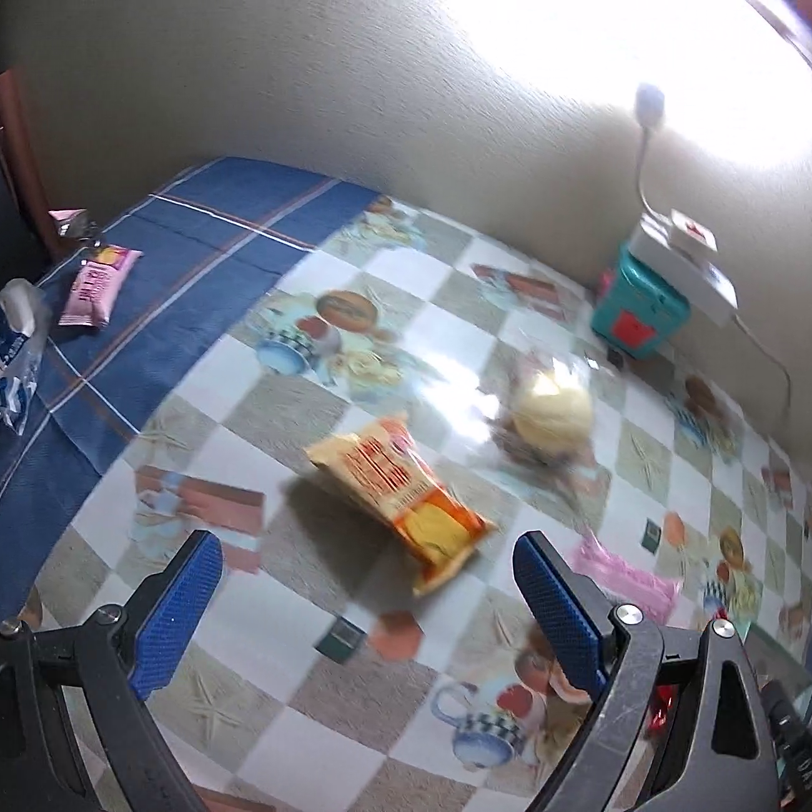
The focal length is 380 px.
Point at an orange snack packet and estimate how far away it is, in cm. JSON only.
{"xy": [378, 463], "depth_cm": 20.9}
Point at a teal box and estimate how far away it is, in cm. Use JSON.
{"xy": [639, 308], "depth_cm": 26.9}
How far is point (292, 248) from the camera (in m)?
0.335
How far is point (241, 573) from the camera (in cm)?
20.5
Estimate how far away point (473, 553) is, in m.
0.223
